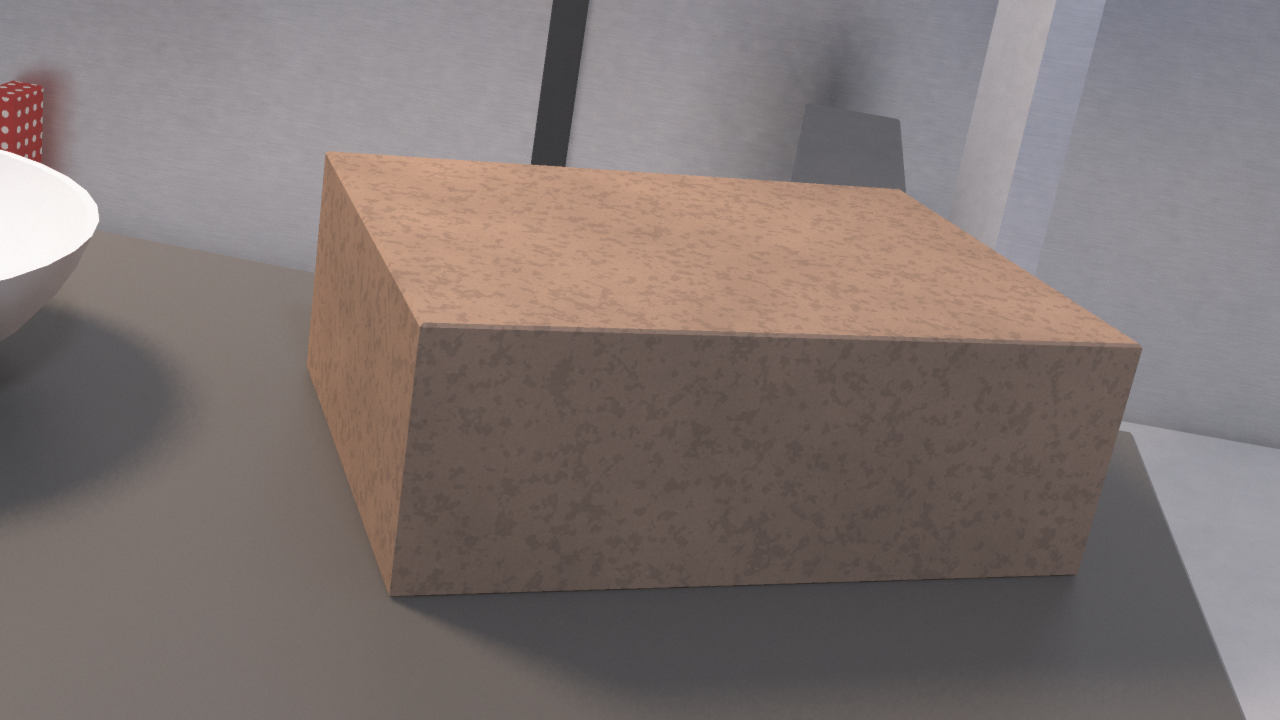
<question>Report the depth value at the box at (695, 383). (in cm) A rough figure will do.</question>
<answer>37</answer>
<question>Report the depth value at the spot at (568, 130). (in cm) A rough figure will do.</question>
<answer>254</answer>
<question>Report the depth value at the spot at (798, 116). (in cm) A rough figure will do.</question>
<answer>252</answer>
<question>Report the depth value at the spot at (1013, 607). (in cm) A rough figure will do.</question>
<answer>41</answer>
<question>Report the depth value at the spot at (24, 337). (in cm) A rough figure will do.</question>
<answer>48</answer>
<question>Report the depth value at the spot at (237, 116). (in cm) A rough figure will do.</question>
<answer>260</answer>
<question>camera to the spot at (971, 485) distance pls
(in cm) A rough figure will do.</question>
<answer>41</answer>
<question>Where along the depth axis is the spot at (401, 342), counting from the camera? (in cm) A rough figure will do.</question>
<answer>36</answer>
